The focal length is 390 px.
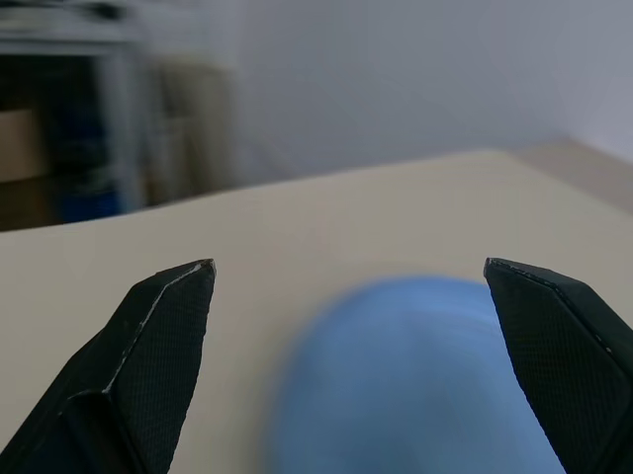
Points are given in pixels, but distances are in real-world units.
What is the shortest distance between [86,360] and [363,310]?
0.159 meters

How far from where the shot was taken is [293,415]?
149 mm

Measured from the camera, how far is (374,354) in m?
0.190

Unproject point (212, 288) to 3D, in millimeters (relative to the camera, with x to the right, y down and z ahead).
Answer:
(-27, 13, 102)

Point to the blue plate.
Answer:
(415, 386)

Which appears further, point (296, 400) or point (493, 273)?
point (296, 400)

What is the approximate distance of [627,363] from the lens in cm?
5.9

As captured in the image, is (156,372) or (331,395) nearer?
(156,372)

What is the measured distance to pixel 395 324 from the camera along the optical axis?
20.6 cm

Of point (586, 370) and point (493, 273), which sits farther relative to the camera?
point (493, 273)

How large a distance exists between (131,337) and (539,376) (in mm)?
77

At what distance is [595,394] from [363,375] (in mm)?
124

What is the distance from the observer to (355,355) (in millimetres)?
187

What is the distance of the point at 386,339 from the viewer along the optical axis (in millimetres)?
198

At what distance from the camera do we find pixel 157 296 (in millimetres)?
73

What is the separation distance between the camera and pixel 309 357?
17.5 centimetres

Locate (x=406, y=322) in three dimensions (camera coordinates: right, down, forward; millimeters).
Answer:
(48, 45, 208)

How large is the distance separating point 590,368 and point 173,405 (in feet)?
0.243
